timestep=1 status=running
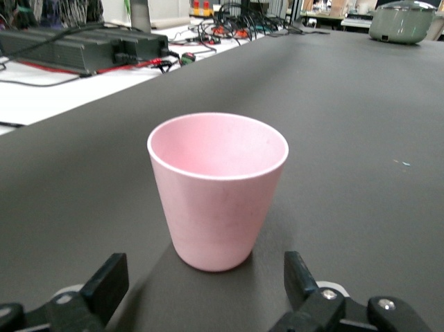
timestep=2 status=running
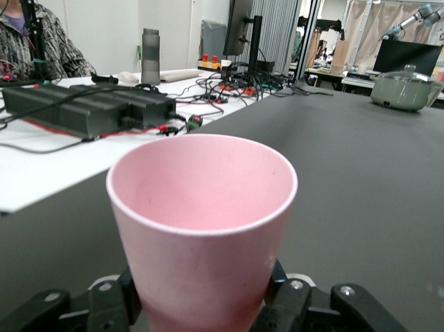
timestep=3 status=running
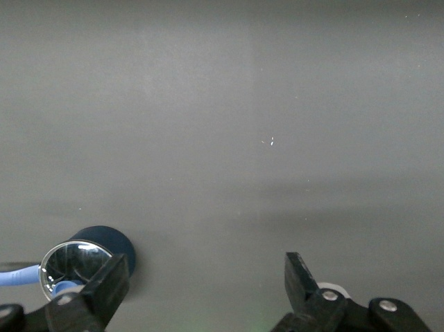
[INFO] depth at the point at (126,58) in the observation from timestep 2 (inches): 101.7
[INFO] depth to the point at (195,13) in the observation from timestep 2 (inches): 93.4
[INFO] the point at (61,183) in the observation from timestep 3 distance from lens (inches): 23.0
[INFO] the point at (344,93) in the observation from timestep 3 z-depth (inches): 20.9
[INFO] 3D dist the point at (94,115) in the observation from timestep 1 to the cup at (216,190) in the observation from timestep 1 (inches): 12.3
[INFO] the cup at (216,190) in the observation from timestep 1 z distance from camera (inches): 4.8
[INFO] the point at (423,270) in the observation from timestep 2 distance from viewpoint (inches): 11.2
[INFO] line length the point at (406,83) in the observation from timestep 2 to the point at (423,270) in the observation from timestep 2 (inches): 47.4
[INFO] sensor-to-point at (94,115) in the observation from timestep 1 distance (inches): 14.4
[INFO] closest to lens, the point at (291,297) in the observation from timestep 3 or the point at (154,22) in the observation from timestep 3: point at (291,297) in the observation from timestep 3
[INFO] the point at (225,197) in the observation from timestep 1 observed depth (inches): 4.9
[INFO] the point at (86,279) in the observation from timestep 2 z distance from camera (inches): 9.0
